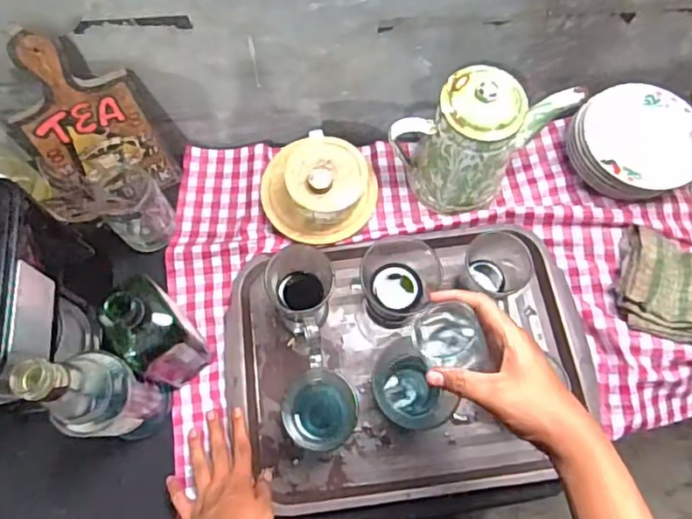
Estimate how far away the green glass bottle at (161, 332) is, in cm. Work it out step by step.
Edge pixels: (112, 291), (189, 381)
Actual span ≈ 12.8 cm
Span in the image = √((189 − 112)² + (381 − 291)²) = 118 px
Focal length ≈ 570 px
Depth = focal length × actual span ÷ span in the image = 570 × 12.8 ÷ 118 = 61.8 cm
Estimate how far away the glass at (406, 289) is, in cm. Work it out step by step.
Edge pixels: (401, 238), (401, 327)
Actual span ≈ 10.8 cm
Span in the image = 327 − 238 = 89 px
Depth = focal length × actual span ÷ span in the image = 570 × 10.8 ÷ 89 = 69.2 cm
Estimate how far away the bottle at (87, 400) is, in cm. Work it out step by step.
Edge pixels: (12, 394), (166, 394)
Actual span ≈ 15.1 cm
Span in the image = 166 − 12 = 154 px
Depth = focal length × actual span ÷ span in the image = 570 × 15.1 ÷ 154 = 55.9 cm
